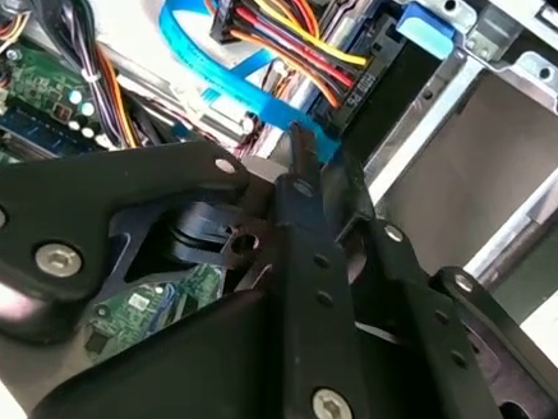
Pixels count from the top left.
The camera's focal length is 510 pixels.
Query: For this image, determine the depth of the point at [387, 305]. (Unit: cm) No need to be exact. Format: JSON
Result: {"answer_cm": 10}
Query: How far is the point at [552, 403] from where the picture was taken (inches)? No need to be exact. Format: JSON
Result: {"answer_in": 4}
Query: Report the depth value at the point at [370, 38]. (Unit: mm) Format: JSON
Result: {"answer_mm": 157}
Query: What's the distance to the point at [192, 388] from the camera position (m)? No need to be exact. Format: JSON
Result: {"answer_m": 0.07}
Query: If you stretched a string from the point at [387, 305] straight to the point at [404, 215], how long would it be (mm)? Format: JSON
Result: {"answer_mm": 201}
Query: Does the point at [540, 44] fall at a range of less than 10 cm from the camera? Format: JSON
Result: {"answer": false}
